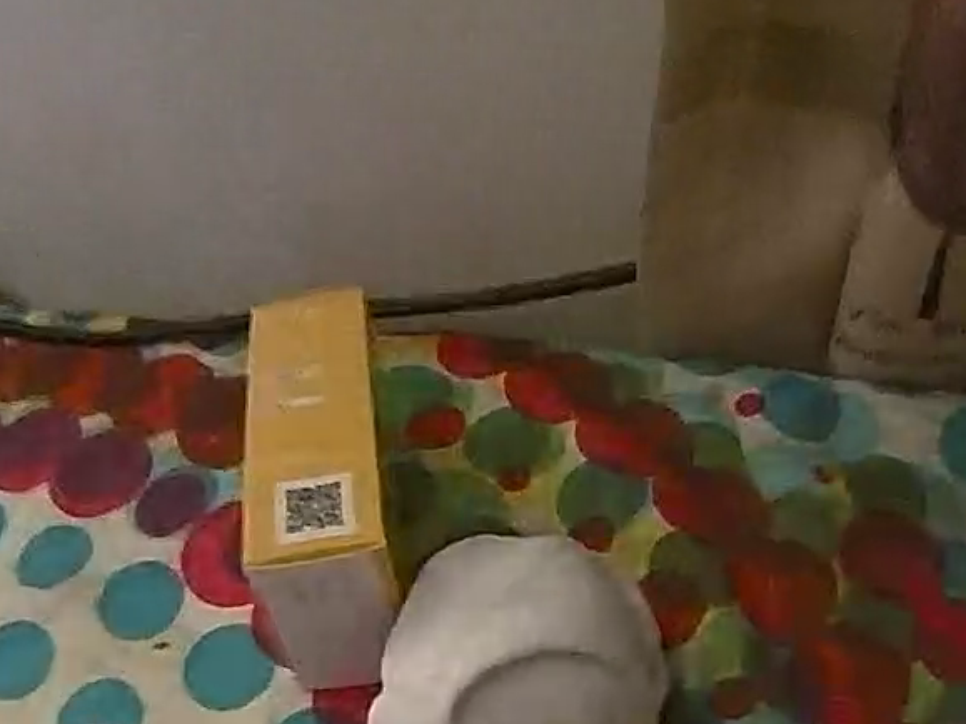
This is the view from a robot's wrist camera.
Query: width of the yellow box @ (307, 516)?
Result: My estimate is 3.0 centimeters.
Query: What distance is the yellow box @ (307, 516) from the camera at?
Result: It's 20.8 centimeters away.
